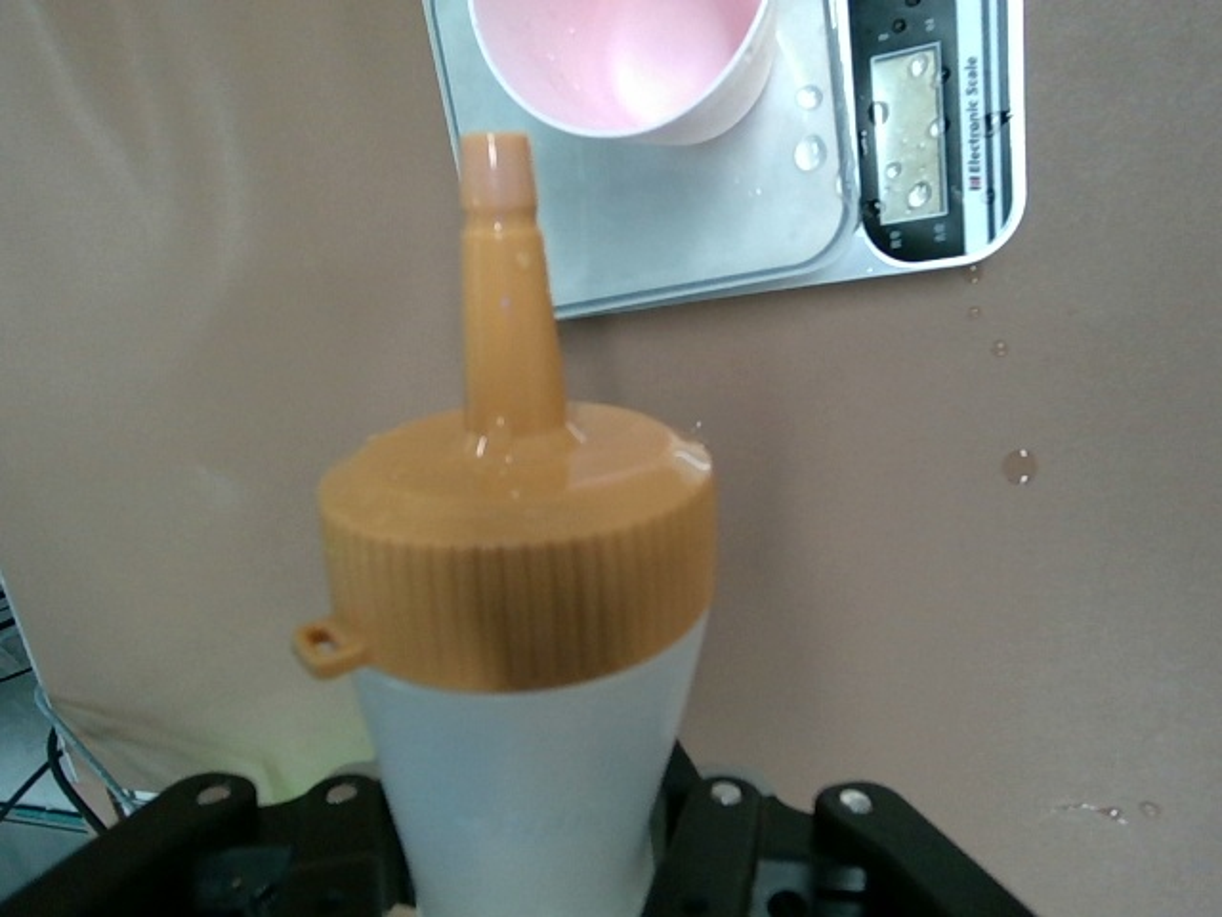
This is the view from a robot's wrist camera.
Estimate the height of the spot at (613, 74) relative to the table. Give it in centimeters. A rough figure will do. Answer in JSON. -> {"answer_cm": 3}
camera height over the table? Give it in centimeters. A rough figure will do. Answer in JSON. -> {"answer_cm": 31}
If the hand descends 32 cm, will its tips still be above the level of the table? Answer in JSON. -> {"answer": false}
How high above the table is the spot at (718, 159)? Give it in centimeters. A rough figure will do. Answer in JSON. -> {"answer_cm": 4}
